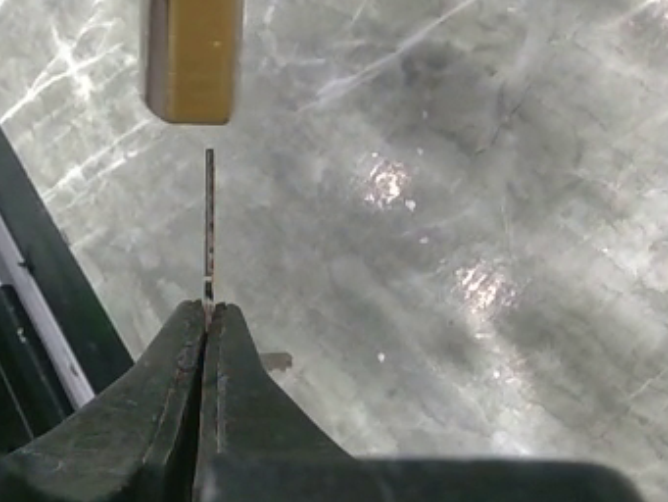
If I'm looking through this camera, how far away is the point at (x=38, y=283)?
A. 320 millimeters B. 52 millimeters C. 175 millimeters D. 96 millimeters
A.
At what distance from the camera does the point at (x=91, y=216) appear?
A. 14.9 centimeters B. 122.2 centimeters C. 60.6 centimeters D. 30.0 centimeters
D.
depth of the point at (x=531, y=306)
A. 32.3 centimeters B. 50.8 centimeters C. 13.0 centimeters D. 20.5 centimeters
D.
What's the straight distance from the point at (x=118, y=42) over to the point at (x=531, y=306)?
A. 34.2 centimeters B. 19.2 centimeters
B.
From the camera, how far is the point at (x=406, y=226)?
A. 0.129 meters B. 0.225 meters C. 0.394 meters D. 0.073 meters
B.
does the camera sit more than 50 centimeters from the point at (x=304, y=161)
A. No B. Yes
A.
